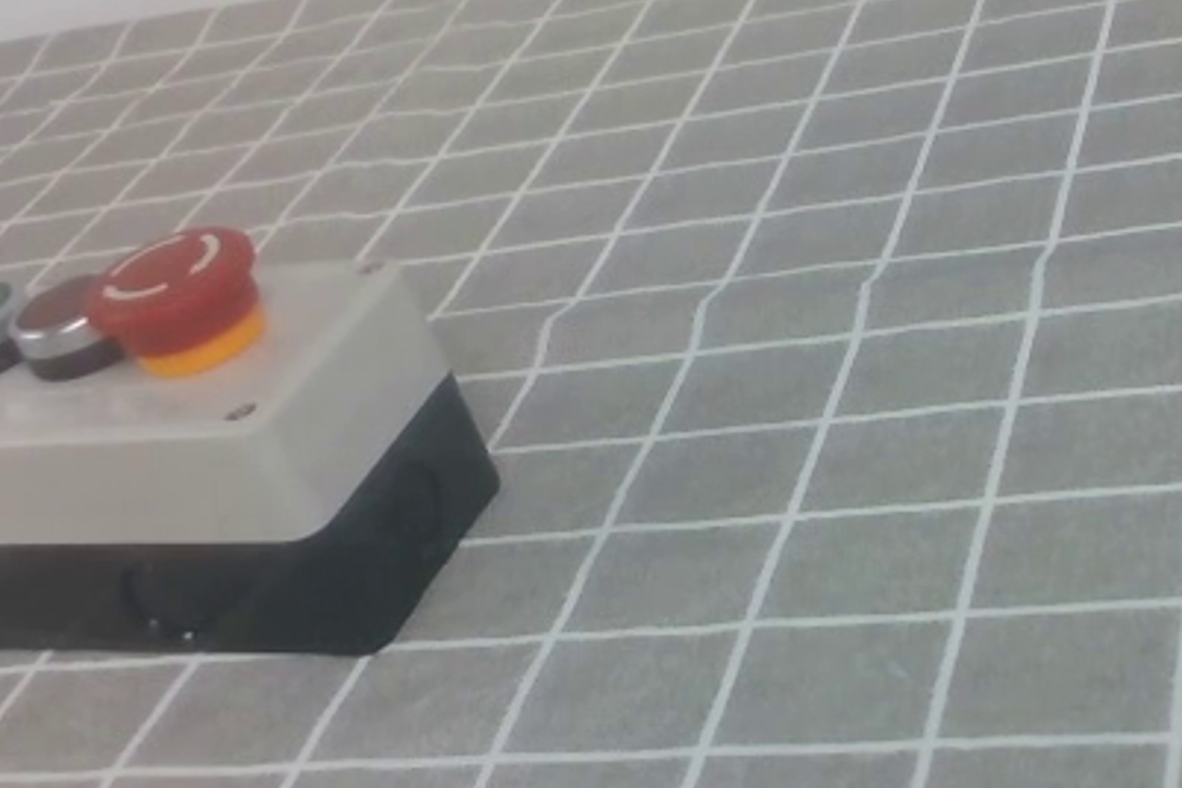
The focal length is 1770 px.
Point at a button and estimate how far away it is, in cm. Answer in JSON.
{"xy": [180, 301], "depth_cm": 39.7}
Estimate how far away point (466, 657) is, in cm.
39.6
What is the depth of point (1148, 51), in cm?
54.0
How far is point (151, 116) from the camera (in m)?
0.732
